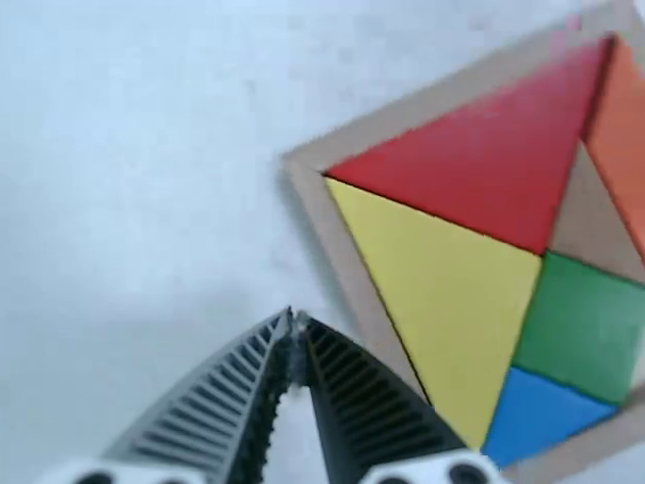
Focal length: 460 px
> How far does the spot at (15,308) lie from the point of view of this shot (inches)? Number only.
5.3
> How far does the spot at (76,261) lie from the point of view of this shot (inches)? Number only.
5.3
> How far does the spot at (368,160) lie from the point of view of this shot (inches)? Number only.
5.1
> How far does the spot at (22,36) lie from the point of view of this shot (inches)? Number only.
5.3
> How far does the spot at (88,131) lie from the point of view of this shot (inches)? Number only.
5.3
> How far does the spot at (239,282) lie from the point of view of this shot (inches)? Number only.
5.4
